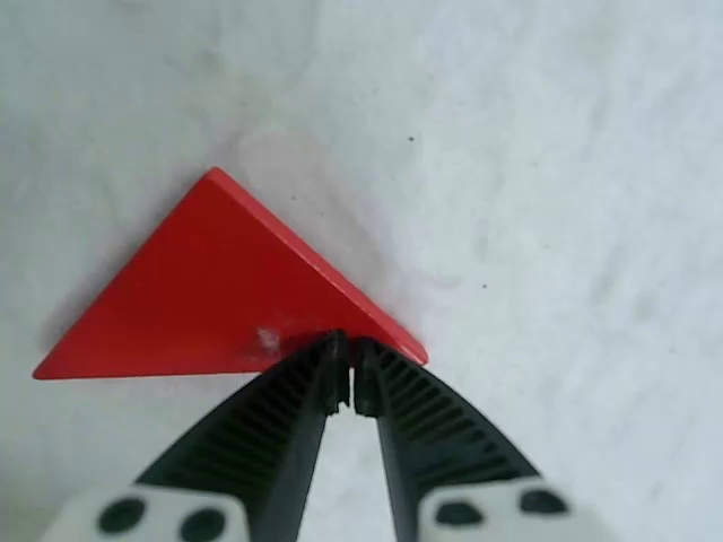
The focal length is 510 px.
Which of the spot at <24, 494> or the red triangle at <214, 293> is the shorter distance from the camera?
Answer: red triangle at <214, 293>
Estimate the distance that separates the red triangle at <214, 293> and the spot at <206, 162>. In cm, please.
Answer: 3.0
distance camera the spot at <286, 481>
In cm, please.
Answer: 8.6
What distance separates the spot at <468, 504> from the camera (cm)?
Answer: 7.5
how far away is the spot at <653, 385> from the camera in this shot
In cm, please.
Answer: 13.7
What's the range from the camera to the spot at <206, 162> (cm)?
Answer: 11.7
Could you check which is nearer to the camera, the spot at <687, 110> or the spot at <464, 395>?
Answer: spot at <687, 110>
